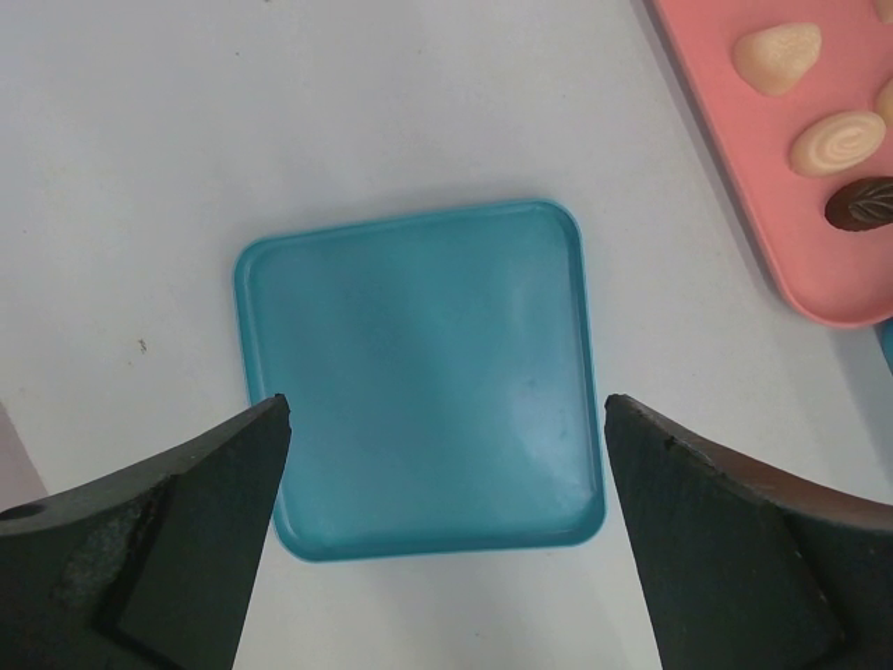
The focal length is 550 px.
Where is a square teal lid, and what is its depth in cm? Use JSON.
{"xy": [423, 341], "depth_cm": 30.0}
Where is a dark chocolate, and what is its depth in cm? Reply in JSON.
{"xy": [860, 208], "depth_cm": 25.5}
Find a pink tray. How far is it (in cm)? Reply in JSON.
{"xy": [832, 272], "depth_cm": 27.1}
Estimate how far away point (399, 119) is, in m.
0.283
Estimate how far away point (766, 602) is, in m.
0.074
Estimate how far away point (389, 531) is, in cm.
31.9
